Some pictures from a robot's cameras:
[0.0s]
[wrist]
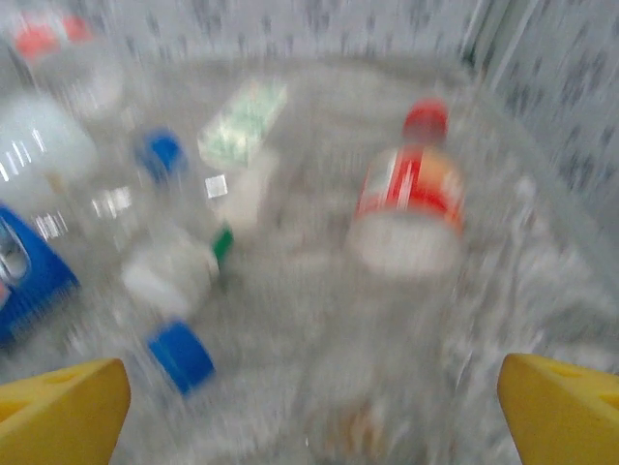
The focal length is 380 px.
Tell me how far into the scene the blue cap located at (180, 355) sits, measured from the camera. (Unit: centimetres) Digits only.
15.6
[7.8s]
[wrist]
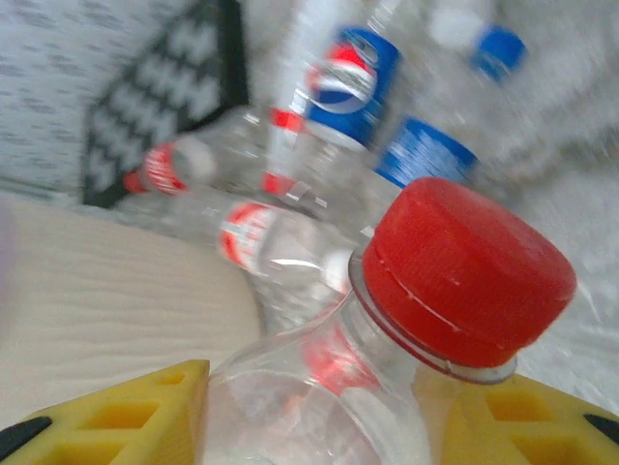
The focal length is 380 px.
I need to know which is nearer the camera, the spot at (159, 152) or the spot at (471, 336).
spot at (471, 336)
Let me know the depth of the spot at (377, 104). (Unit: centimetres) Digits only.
29.3
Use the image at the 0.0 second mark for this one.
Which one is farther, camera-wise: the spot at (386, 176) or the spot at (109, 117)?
spot at (109, 117)
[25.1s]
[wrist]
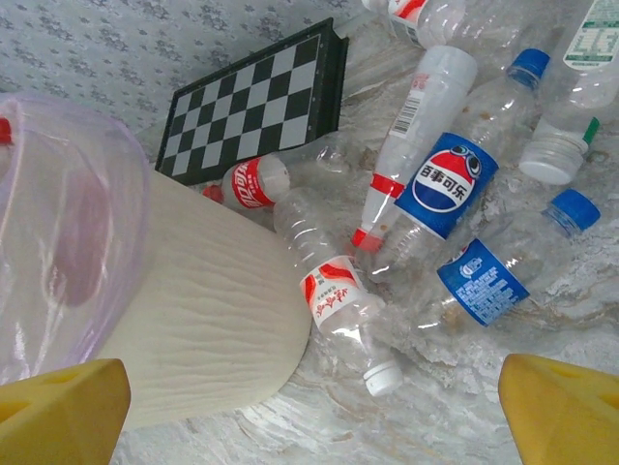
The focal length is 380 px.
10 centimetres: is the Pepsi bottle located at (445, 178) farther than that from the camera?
Yes.
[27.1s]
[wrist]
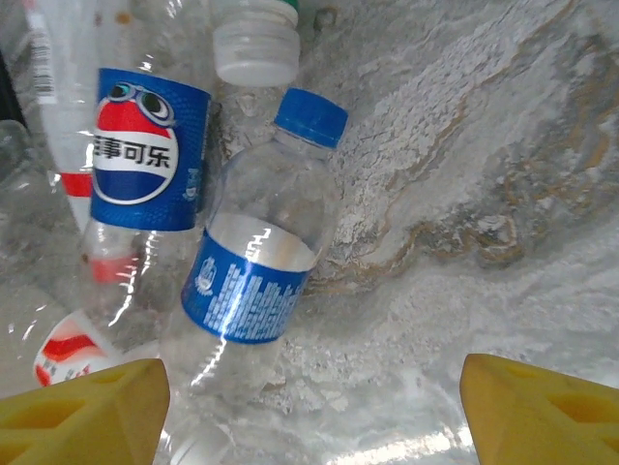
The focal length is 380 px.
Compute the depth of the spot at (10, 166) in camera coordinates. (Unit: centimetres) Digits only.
26.4
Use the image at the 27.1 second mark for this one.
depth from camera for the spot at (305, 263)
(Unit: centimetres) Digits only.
17.3
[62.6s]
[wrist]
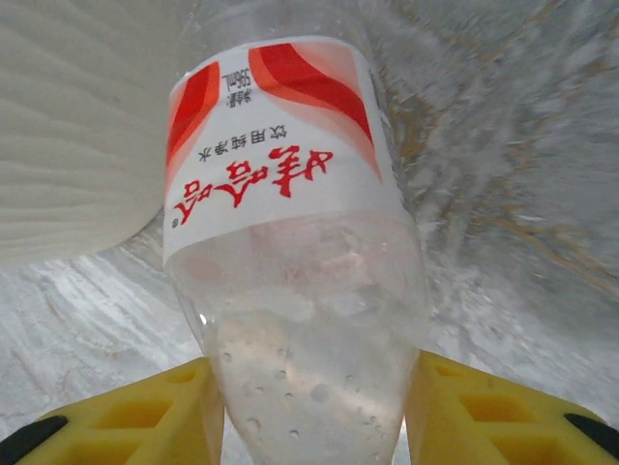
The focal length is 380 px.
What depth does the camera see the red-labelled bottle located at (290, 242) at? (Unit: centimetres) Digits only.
7.4
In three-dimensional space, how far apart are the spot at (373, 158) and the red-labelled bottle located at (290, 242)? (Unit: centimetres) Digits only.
2.7
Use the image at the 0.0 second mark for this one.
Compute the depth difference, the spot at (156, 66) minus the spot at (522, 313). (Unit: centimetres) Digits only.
14.2
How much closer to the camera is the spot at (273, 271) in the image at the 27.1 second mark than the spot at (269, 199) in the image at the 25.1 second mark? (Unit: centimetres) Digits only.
30.7
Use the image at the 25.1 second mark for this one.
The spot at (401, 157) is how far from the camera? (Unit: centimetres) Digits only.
35.4
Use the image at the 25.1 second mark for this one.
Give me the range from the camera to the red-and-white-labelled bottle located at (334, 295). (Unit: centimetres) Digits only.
34.0
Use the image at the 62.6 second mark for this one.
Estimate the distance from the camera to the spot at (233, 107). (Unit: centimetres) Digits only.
8.2
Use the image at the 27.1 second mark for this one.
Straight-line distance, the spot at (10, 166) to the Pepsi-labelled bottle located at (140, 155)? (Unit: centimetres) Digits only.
14.9
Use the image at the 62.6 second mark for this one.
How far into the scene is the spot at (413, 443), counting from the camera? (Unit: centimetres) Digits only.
8.5
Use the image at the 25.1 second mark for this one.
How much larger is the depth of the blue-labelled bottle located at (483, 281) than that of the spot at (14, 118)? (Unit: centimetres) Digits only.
4.5
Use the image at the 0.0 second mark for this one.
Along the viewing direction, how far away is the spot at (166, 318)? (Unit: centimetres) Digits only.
21.1
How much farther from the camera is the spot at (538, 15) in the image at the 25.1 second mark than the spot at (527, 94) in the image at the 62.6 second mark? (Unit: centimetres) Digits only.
19.3
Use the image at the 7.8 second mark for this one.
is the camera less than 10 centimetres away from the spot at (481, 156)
No.
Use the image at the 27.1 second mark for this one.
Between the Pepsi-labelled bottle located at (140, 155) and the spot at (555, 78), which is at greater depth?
Pepsi-labelled bottle located at (140, 155)
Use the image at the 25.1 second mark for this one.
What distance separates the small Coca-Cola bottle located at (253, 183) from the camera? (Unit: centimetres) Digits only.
46.4
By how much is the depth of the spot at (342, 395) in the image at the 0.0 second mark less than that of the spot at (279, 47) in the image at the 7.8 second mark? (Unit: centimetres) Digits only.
23.5
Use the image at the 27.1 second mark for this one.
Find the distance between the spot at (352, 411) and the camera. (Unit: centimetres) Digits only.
21.1
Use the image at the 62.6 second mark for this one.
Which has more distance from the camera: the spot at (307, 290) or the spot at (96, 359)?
spot at (96, 359)
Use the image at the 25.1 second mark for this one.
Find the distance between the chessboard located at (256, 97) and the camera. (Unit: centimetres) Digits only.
53.9
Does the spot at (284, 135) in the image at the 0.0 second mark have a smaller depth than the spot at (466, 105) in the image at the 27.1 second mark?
No.
